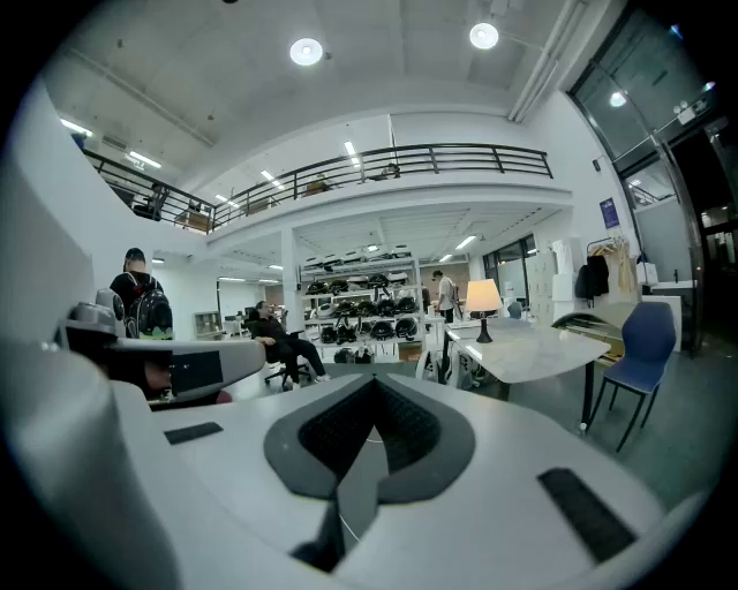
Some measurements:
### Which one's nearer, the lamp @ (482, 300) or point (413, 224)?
lamp @ (482, 300)

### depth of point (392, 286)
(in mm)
2586

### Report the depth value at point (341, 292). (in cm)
276.9

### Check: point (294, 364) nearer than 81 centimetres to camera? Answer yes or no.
no

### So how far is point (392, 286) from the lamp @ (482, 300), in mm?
1746

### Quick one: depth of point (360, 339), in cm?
273.2

